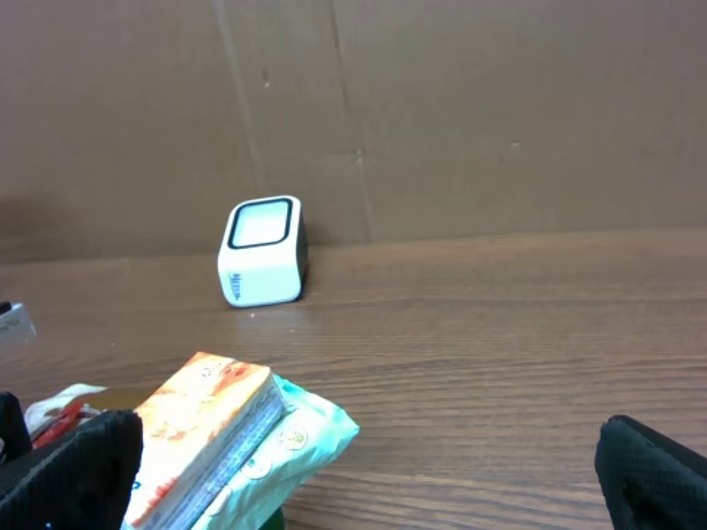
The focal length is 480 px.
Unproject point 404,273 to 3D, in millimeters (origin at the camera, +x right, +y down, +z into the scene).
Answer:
(60, 10, 558)

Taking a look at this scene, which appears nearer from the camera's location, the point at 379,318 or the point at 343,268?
the point at 379,318

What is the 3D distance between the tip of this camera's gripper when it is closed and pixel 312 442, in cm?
11.9

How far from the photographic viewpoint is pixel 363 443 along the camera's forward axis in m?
0.333

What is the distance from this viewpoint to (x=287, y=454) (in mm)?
198

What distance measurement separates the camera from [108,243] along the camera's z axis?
782 millimetres

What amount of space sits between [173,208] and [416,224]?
0.362 meters

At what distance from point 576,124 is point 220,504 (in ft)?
1.697

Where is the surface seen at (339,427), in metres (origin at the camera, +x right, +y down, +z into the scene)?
(-0.006, 0.073, 0.214)

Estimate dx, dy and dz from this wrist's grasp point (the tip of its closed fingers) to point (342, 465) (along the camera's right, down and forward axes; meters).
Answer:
(-0.011, 0.100, 0.224)

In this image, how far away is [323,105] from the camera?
1.927ft

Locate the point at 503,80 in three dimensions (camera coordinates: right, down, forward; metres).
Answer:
(0.166, -0.205, 0.521)

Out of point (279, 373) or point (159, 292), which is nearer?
point (279, 373)

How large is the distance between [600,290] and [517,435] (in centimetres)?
20.7

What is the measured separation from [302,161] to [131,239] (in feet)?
1.075

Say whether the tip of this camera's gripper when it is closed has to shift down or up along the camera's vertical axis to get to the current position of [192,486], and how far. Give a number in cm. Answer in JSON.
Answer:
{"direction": "down", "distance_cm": 4.5}

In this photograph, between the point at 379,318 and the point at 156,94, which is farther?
the point at 156,94

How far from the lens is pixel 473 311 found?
0.458 meters

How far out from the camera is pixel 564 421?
1.040 ft

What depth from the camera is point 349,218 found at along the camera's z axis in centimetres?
64.9

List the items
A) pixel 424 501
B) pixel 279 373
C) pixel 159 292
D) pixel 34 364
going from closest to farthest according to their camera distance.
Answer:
pixel 424 501, pixel 279 373, pixel 34 364, pixel 159 292

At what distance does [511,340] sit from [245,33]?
1.522ft

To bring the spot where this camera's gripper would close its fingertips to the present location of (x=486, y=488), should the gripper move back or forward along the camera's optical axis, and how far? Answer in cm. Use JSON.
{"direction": "forward", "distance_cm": 18.9}

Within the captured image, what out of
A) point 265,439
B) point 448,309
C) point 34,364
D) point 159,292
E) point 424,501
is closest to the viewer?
point 265,439

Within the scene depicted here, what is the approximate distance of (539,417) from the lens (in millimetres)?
325

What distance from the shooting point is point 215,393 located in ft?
0.658

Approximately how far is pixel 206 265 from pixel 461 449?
0.476 m
